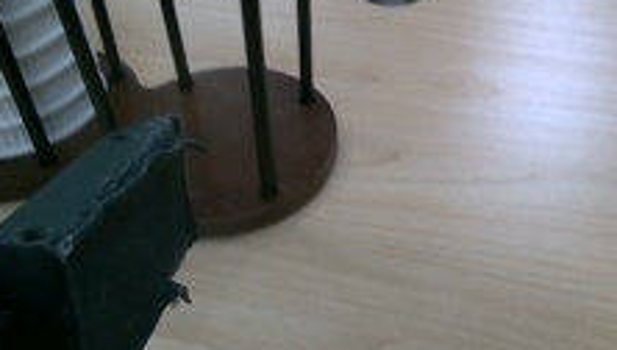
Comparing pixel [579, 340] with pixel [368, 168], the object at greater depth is pixel [368, 168].
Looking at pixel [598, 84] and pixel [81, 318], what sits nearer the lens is pixel [81, 318].
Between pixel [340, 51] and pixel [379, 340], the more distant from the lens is pixel [340, 51].
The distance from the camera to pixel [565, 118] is 30.2cm.
